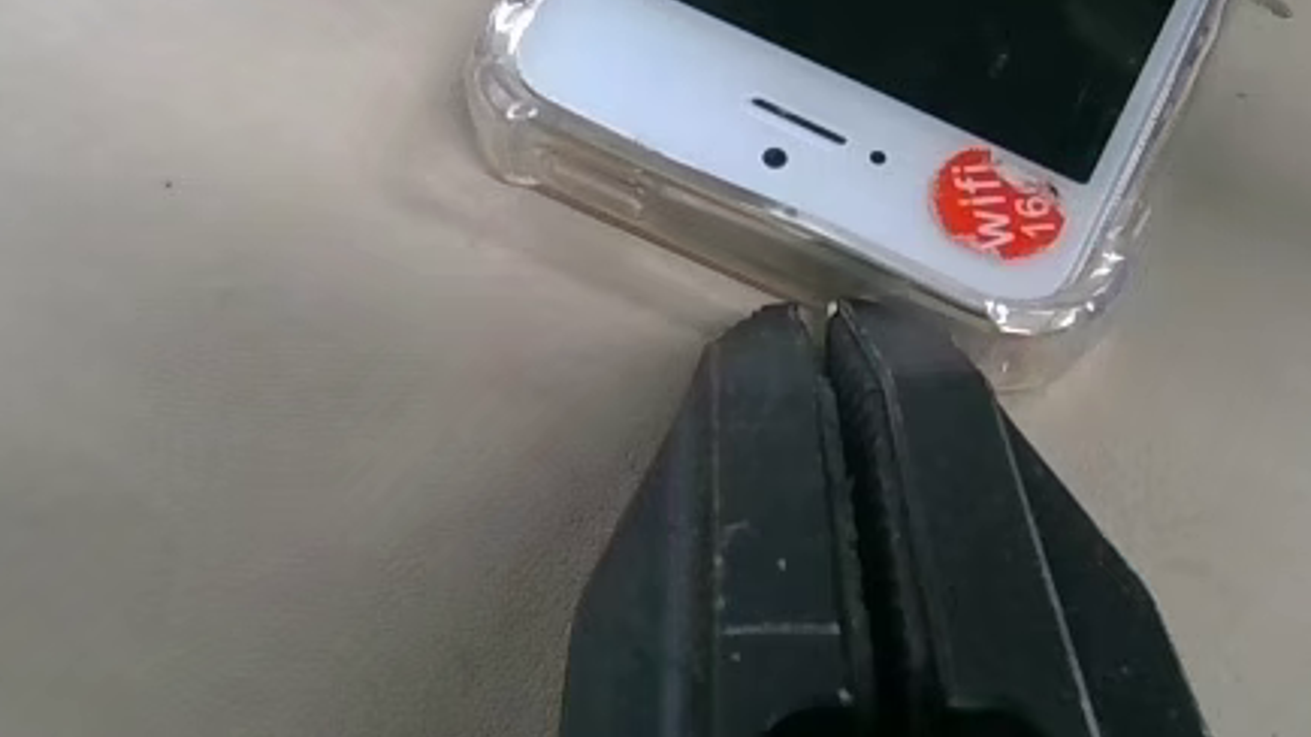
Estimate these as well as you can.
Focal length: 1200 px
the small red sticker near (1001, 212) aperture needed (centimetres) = 1.1
